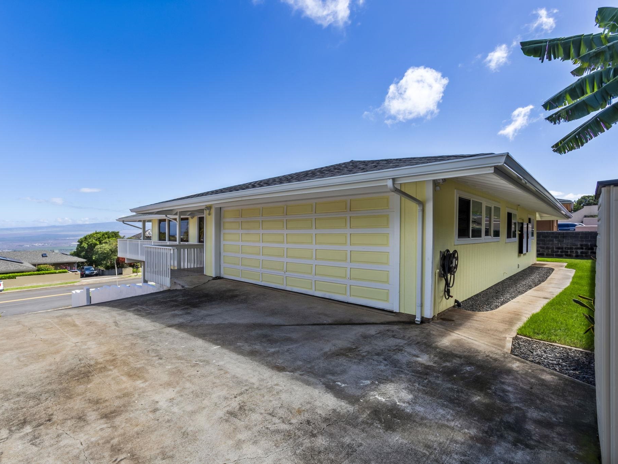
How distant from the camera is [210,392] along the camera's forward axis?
277 cm

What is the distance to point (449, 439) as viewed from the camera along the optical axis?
2.21 m

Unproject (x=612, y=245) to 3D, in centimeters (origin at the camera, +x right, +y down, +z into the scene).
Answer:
(180, 8, 179)

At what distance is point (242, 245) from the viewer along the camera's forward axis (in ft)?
28.4

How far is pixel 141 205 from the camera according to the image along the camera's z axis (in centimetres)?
1094

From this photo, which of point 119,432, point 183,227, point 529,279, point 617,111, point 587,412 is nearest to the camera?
point 119,432

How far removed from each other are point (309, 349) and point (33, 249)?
63498 mm

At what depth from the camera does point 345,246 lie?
629 centimetres

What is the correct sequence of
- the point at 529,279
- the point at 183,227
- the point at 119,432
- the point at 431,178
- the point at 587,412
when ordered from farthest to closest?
the point at 183,227 → the point at 529,279 → the point at 431,178 → the point at 587,412 → the point at 119,432

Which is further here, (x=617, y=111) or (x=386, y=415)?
(x=617, y=111)

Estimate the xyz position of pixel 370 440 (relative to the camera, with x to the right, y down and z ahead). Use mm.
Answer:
(456, 1557, 2164)

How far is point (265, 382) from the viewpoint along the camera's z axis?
2987mm

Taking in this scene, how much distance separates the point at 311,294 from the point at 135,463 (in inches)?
205

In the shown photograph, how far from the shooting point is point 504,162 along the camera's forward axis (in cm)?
368

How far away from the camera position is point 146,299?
23.1 ft

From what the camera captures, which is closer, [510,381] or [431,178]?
[510,381]

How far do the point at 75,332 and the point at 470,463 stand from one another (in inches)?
216

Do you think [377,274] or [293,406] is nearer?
[293,406]

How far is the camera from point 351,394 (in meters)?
2.79

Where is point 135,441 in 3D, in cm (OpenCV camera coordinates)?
(-129, 155, 206)

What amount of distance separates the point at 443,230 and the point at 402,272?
1.08 m

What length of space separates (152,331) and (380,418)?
3796 millimetres

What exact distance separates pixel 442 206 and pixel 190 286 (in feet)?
22.8
